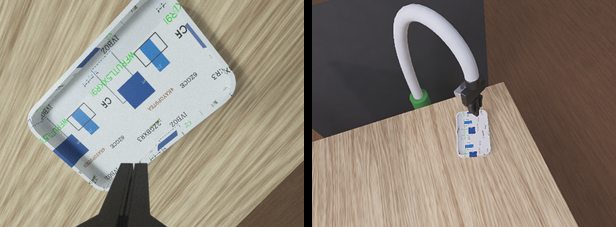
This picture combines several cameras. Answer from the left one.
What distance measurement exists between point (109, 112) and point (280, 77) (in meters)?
0.206

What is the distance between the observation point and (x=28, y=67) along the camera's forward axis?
22.1 centimetres

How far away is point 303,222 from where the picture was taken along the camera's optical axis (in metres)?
1.347

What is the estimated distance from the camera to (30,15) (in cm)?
20.5

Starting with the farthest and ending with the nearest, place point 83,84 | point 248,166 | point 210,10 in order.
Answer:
point 248,166 → point 83,84 → point 210,10

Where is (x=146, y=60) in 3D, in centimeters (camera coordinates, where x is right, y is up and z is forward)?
(-0.6, 6.0, 21.0)

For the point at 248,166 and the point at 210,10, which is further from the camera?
the point at 248,166

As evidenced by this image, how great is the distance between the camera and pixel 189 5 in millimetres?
196

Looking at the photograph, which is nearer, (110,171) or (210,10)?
(210,10)

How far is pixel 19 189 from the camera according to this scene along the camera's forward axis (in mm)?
271

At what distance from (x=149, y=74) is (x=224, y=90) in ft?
0.290

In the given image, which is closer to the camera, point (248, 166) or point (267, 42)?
point (267, 42)

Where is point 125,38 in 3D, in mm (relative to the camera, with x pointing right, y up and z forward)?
(-29, 83, 205)

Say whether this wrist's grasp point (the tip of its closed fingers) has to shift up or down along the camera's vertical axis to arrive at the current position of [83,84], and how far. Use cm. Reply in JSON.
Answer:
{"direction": "up", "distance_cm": 7.0}

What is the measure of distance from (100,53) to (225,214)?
0.907 feet

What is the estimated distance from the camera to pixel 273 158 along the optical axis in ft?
0.790

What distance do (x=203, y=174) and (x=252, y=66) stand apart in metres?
0.150

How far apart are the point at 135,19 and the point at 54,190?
0.256 meters

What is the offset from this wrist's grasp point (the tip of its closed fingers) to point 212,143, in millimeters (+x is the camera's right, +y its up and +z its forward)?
(87, -4, 143)

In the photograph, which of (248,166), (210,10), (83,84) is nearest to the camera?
(210,10)

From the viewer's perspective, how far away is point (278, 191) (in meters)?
1.284

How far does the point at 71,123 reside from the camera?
0.772 ft

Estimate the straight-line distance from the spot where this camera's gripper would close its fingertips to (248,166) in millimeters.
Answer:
206

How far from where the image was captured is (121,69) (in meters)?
0.214

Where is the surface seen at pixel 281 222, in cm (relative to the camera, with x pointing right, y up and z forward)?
(95.0, -80.0, 135.4)

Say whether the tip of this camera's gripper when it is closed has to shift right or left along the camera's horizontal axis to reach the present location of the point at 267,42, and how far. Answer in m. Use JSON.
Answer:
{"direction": "right", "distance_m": 0.136}

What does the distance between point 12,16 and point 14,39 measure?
2.4cm
